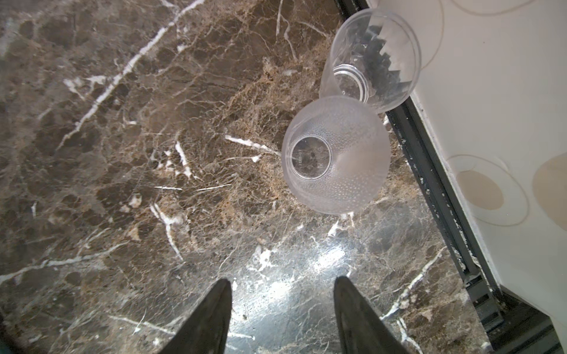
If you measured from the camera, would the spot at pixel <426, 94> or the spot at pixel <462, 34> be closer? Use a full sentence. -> Of the spot at pixel <426, 94> and the spot at pixel <462, 34>, nearest the camera position is the spot at pixel <462, 34>.
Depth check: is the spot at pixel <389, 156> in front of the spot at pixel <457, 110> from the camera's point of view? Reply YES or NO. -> YES
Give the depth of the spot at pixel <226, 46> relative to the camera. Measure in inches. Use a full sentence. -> From the lens, the spot at pixel <226, 46> is about 8.7 inches away.
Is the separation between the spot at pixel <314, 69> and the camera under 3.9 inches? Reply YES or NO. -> NO
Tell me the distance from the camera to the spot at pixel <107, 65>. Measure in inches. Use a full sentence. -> In camera coordinates, the spot at pixel <107, 65> has a depth of 8.5 inches.
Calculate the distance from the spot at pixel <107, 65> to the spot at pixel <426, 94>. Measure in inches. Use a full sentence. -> Between the spot at pixel <107, 65> and the spot at pixel <426, 94>, the distance is 15.4 inches.
